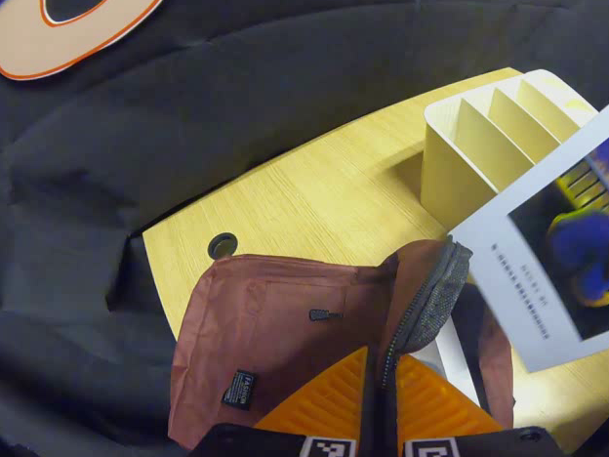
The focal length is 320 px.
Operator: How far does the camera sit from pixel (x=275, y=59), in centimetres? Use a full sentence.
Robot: Pixel (x=275, y=59) appears at a camera distance of 40.7 centimetres.
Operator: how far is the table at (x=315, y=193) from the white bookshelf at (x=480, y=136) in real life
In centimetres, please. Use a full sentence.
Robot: distance from the white bookshelf at (x=480, y=136) to the table at (x=315, y=193) is roughly 30.8 centimetres
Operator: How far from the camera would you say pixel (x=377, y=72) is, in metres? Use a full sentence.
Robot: From the viewpoint of this photo, pixel (x=377, y=72) is 0.528 metres away.
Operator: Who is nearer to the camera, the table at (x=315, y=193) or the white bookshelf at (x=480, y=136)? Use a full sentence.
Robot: Weighing the table at (x=315, y=193) against the white bookshelf at (x=480, y=136) for camera distance, the nearer is the white bookshelf.
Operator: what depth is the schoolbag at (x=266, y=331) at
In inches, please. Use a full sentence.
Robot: The schoolbag at (x=266, y=331) lies at roughly 13.3 inches from the camera.
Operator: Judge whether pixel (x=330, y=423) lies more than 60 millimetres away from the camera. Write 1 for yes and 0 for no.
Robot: 1
